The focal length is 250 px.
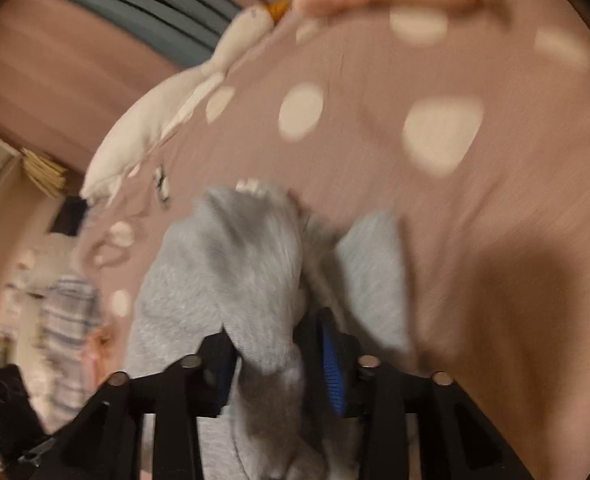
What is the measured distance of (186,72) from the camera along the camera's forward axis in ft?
1.879

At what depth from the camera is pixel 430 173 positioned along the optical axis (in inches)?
5.55

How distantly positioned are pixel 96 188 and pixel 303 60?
66.8cm

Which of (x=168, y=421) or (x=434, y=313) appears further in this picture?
(x=434, y=313)

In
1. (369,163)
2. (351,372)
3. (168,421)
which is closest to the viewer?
(168,421)

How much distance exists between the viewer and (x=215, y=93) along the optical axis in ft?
1.251

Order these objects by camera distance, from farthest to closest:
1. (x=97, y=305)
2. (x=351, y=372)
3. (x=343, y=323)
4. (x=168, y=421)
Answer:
(x=97, y=305) > (x=343, y=323) > (x=351, y=372) > (x=168, y=421)

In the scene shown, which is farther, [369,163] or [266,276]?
[369,163]

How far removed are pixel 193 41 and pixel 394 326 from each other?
122.6 centimetres

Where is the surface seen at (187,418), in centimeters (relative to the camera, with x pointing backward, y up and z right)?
(-4.8, -4.6, -2.7)

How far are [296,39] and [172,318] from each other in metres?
0.413

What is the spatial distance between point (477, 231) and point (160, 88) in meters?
0.764

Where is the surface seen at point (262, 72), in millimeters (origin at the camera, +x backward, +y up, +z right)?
(-323, 257, -46)

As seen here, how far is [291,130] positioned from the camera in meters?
0.280

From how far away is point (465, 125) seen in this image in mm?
129

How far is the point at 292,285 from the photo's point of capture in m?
0.112

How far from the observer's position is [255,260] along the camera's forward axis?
119 millimetres

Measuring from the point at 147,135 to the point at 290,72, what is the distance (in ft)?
1.479

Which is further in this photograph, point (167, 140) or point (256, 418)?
point (167, 140)

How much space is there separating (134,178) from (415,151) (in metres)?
0.599

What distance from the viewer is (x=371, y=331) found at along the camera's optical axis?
0.106 metres

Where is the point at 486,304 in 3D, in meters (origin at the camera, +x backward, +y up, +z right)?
(-0.091, -0.029, 0.091)

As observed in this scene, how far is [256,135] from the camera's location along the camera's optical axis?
1.036 ft
